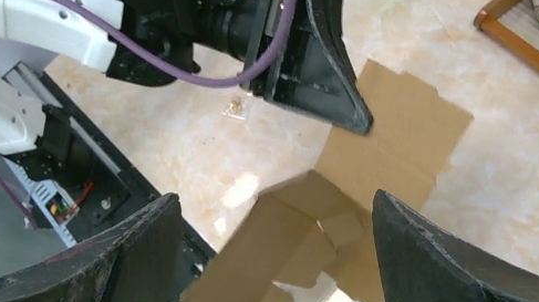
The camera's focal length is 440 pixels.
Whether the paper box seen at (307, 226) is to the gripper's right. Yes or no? Yes
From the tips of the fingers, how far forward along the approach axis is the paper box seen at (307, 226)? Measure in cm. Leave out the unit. 13.0
